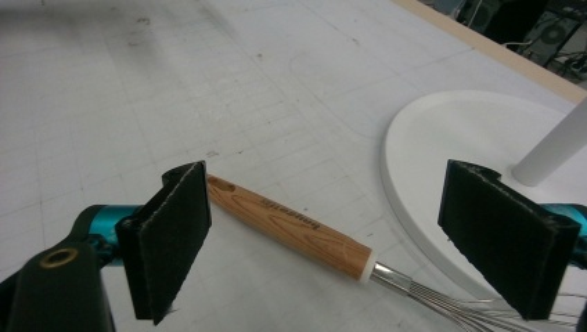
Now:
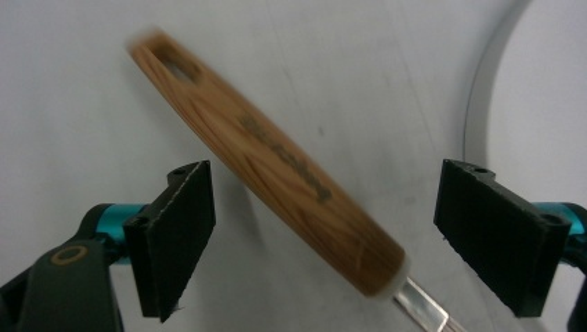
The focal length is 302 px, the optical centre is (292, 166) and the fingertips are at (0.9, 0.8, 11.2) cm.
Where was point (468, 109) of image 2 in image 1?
[384, 185]
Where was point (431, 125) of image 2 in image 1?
[366, 193]
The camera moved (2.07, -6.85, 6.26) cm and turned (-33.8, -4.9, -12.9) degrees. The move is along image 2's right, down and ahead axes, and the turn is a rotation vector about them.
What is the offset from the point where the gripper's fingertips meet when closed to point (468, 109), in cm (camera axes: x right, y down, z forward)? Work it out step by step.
Match in image 1: (384, 185)
Lens distortion: small
Without the rotation = (384, 185) rotated by (33.8, 4.9, 12.9) degrees = (443, 19)
Parallax in y = 19 - 109 = -90 px
Pixels from centre = 19 - 166 = -147 px
Depth = (focal length × move down - pixels from centre × move ahead) / parallax = (302 × (-6.85) - (-147) × 6.26) / (-90) = (-2068.7 - (-920.22)) / (-90) = -1148.48 / (-90) = 12.8 cm
Right of the camera = (x - centre x) × depth / focal length = (468 - 292) × 12.8 / 302 = 7.5 cm
Down from the camera = (y - centre y) × depth / focal length = (109 - 166) × 12.8 / 302 = -2.4 cm
Offset = (right, down, depth) - fingertips = (7.5, -2.4, 12.8) - (0.9, 0.8, 11.2) = (6.6, -3.2, 1.6) cm
Would the fingertips close on that exact spot? no
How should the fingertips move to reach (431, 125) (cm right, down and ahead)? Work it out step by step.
Match in image 1: (366, 193)
Lens distortion: small
Without the rotation = (366, 193) rotated by (33.8, 4.9, 12.9) degrees = (418, 24)
Parallax in y = 24 - 125 = -101 px
Pixels from centre = 24 - 166 = -142 px
Depth = (focal length × move down - pixels from centre × move ahead) / parallax = (302 × (-6.85) - (-142) × 6.26) / (-101) = (-2068.7 - (-888.92)) / (-101) = -1179.78 / (-101) = 11.7 cm
Right of the camera = (x - centre x) × depth / focal length = (431 - 292) × 11.7 / 302 = 5.4 cm
Down from the camera = (y - centre y) × depth / focal length = (125 - 166) × 11.7 / 302 = -1.6 cm
Offset = (right, down, depth) - fingertips = (5.4, -1.6, 11.7) - (0.9, 0.8, 11.2) = (4.5, -2.4, 0.5) cm
Would the fingertips close on that exact spot? no
